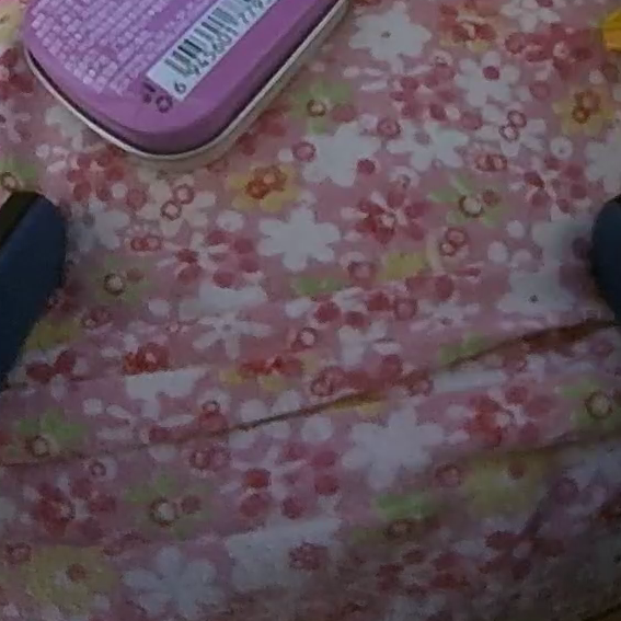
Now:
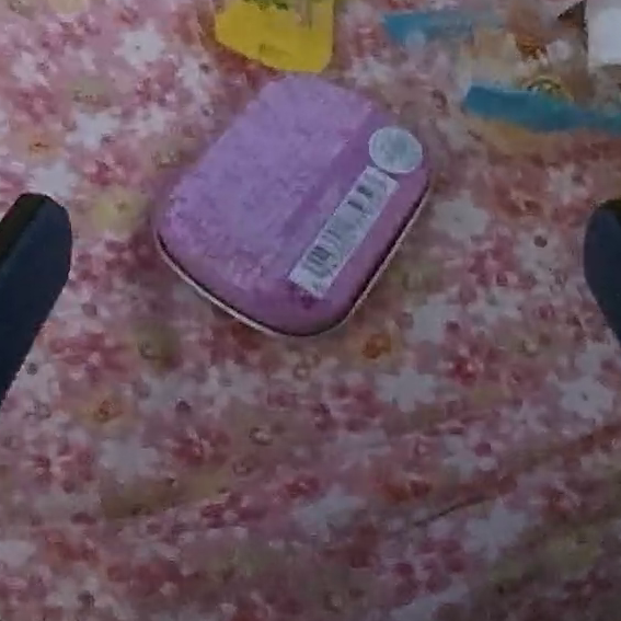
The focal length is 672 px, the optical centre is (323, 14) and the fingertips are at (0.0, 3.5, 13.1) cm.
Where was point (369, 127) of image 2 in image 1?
out of view
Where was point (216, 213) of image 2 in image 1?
[80, 6]
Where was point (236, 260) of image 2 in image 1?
[91, 55]
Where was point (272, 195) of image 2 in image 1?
out of view
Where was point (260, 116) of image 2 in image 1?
out of view
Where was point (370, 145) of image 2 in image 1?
out of view
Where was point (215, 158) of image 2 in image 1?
out of view
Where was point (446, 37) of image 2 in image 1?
out of view
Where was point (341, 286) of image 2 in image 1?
[210, 90]
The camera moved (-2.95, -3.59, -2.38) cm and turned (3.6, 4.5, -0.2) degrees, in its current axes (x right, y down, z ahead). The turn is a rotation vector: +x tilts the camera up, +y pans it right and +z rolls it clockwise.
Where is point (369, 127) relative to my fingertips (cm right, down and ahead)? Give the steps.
Same point in image 1: out of view, so can't triangulate
Depth by eye ≈ 15.0 cm
Right of the camera = (x - centre x) × depth / focal length = (369 - 323) × 15.0 / 672 = 1.0 cm
Down from the camera = (y - centre y) × depth / focal length = (127 - 14) × 15.0 / 672 = 2.5 cm
Offset = (right, down, depth) - fingertips = (1.0, 2.5, 15.0) - (0.0, 3.5, 13.1) = (1.0, -1.0, 1.9) cm
Between the fingers? no
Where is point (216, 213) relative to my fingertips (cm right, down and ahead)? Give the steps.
Same point in image 1: (80, 6)
Lens distortion: small
Corrected for the turn = (80, 6) rotated by (-3.6, -4.5, 0.2) degrees = (18, 48)
Disparity in x = 18 - 216 = -198 px
Pixels from centre = 18 - 323 = -305 px
Depth = (focal length × move right - pixels from centre × move ahead) / disparity = (672 × (-2.95) - (-305) × (-2.38)) / (-198) = (-1982.4 - 725.9) / (-198) = -2708.3 / (-198) = 13.7 cm
Right of the camera ≈ -2.3 cm
Down from the camera ≈ 4.2 cm
Offset = (right, down, depth) - fingertips = (-2.3, 4.2, 13.7) - (0.0, 3.5, 13.1) = (-2.3, 0.7, 0.6) cm
Between the fingers? maybe
